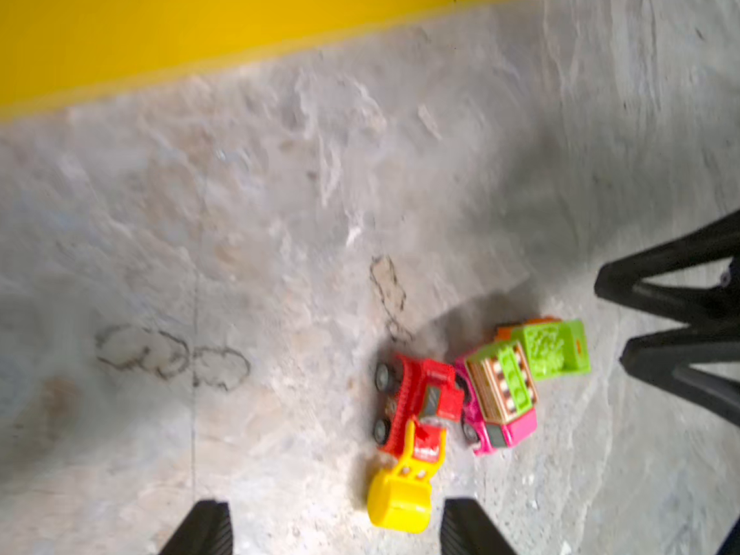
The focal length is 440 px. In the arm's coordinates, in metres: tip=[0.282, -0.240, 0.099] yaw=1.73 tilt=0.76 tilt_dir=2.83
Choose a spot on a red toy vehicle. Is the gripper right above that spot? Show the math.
Red toy vehicle: at (423, 387)
Going straight down, the gripper lands at: (246, 449)
Gap right in the image ≈ 0.070 m
Gap up in the image ≈ 0.022 m
Image right, in the arm's axes = (cos(yaw), sin(yaw)) = (cos(1.73), sin(1.73)) = (-0.159, 0.987)
Image up, in the arm's axes = (-sin(yaw), cos(yaw)) = (-0.987, -0.159)
Move = gap right · image right + gap up · image up = 0.070 · (-0.159, 0.987) + 0.022 · (-0.987, -0.159) = (-0.033, 0.066) m
Goal = tip + move = (0.282, -0.240) + (-0.033, 0.066) = (0.249, -0.174) m
Distance to move = √((-0.033)² + 0.066²) = 0.074 m
Lined up (within 0.02 m)? 0.074 ≥ 0.02, so no
